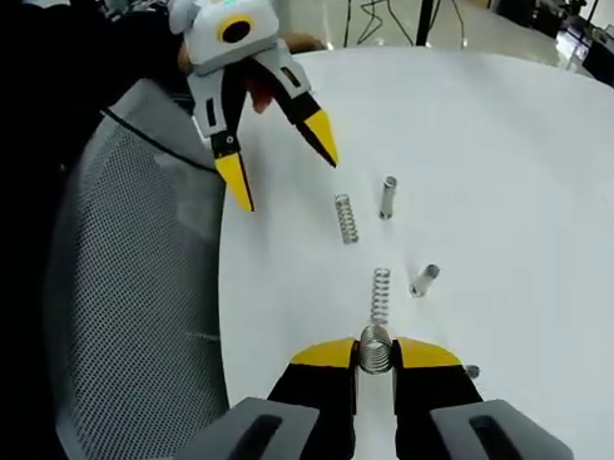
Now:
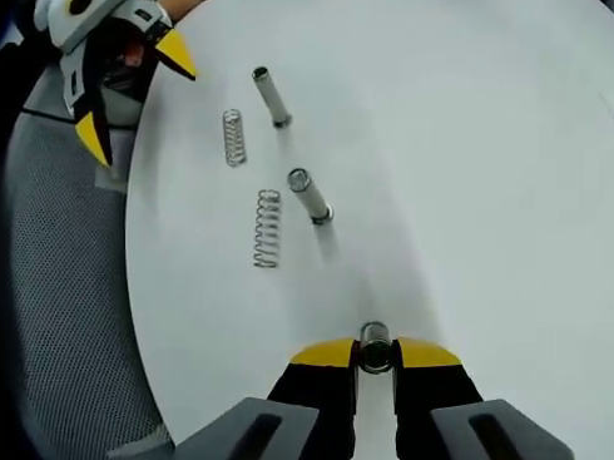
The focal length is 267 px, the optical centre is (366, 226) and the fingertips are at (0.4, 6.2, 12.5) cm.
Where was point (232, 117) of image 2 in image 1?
[341, 198]
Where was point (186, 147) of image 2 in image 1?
[296, 213]
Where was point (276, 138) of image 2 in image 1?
[381, 226]
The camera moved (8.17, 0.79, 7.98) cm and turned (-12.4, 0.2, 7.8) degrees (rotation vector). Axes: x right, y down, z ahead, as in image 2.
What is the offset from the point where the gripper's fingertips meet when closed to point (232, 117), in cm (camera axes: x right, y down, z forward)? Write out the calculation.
In image 1: (341, 198)
Lens distortion: too large to triangulate
Depth by eye: about 20.1 cm
Right of the camera: about -11.9 cm
Down from the camera: about -9.7 cm
From the fingertips = (right, down, depth) - fingertips = (-11.9, -9.7, 20.1) - (0.4, 6.2, 12.5) = (-12.3, -15.9, 7.6) cm
Between the fingers? no
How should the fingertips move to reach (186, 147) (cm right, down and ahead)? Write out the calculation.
In image 1: (296, 213)
Lens distortion: too large to triangulate
Depth by eye: about 19.6 cm
Right of the camera: about -16.6 cm
Down from the camera: about -7.3 cm
From the fingertips = (right, down, depth) - fingertips = (-16.6, -7.3, 19.6) - (0.4, 6.2, 12.5) = (-17.0, -13.5, 7.1) cm
Between the fingers? no
